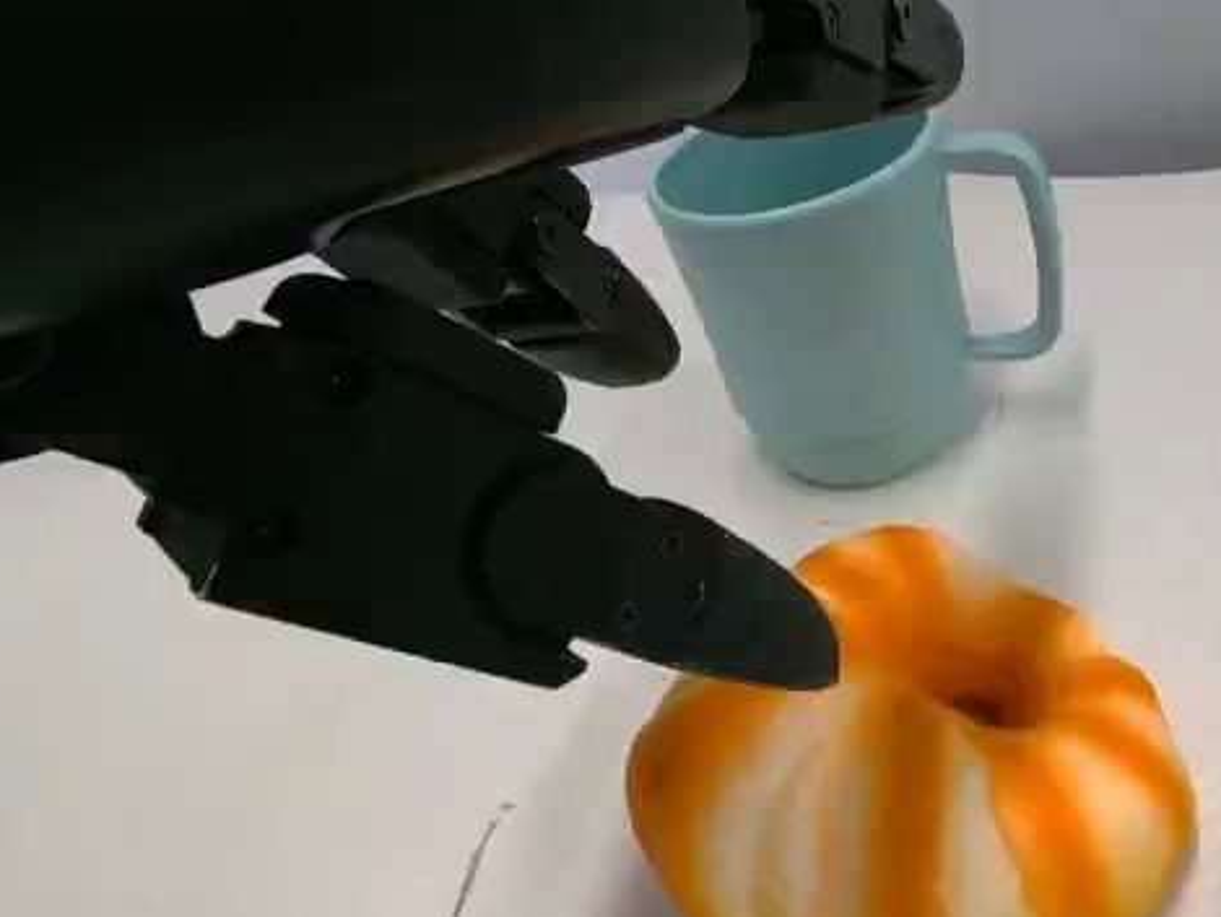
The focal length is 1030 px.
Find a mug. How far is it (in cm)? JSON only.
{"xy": [811, 240], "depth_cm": 24.9}
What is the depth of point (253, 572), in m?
0.083
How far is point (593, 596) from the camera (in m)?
0.106
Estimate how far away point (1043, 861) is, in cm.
17.0
